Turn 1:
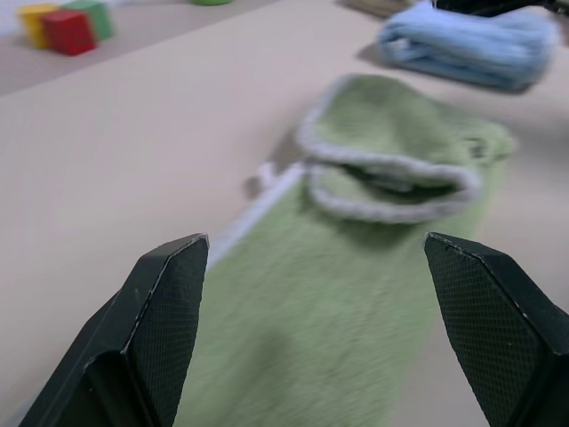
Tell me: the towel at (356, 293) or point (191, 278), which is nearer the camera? point (191, 278)
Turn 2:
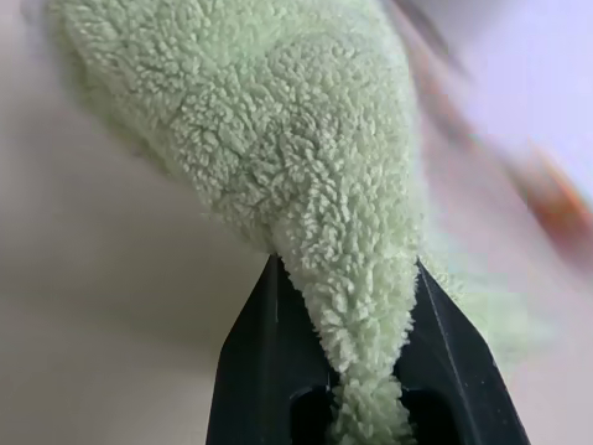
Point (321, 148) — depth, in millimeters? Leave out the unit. 70
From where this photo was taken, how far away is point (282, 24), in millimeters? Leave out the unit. 82
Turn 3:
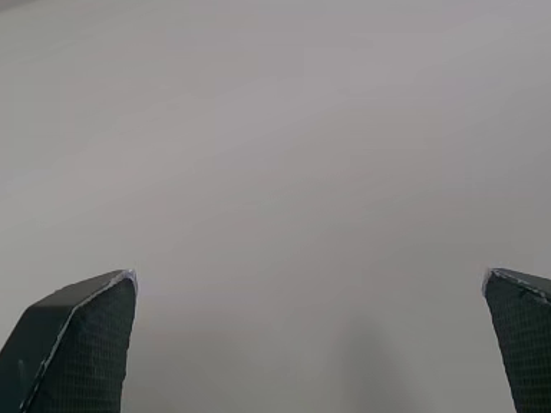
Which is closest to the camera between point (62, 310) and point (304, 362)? point (62, 310)
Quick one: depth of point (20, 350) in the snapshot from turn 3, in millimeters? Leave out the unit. 65
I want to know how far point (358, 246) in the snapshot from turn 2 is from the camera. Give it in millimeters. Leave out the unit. 64
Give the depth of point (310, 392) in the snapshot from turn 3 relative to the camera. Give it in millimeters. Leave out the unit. 137
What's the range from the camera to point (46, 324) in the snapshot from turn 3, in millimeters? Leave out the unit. 70
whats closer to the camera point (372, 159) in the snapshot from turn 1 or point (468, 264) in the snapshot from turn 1 point (468, 264) in the snapshot from turn 1
